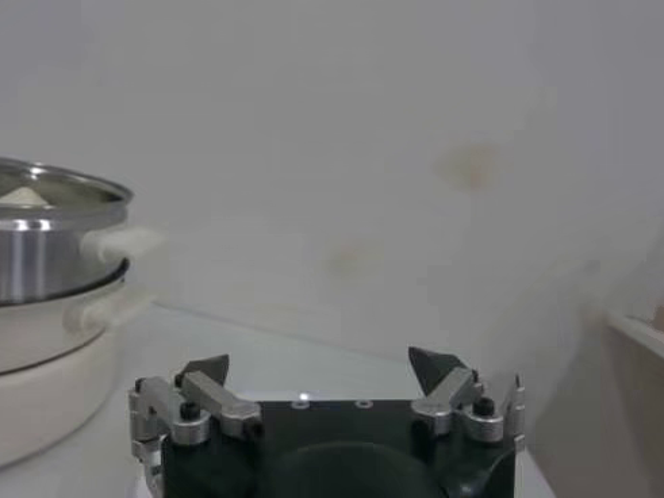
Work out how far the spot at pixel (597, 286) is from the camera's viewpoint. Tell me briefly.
The distance from the camera to the spot at pixel (597, 286) is 67.3 cm.

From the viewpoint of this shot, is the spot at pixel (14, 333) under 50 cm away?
yes

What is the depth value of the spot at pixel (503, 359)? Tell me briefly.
From the lens, the spot at pixel (503, 359) is about 71.0 cm away.

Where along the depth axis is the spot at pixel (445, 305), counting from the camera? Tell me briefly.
The spot at pixel (445, 305) sits 70.2 cm from the camera.

